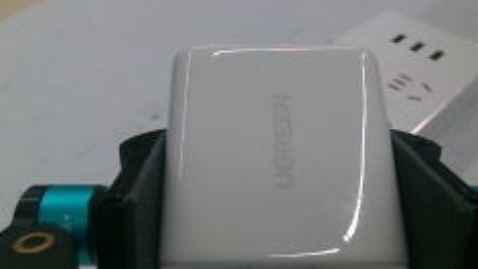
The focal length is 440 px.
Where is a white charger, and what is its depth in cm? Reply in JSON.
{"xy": [284, 215], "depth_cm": 8.7}
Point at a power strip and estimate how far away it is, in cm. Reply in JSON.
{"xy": [432, 63], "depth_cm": 27.5}
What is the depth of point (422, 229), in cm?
8.3
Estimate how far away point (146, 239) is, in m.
0.08
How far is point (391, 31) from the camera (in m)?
0.30
